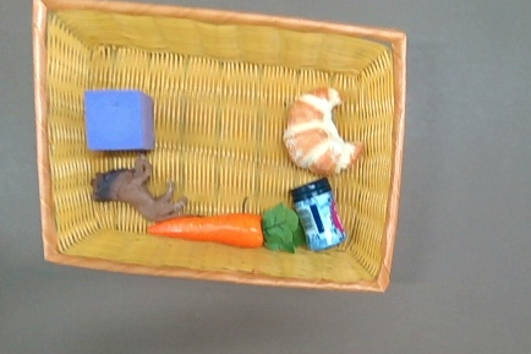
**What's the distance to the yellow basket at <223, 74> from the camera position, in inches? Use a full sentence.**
From where the picture was taken, the yellow basket at <223, 74> is about 22 in away.

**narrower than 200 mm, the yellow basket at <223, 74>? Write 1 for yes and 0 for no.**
0

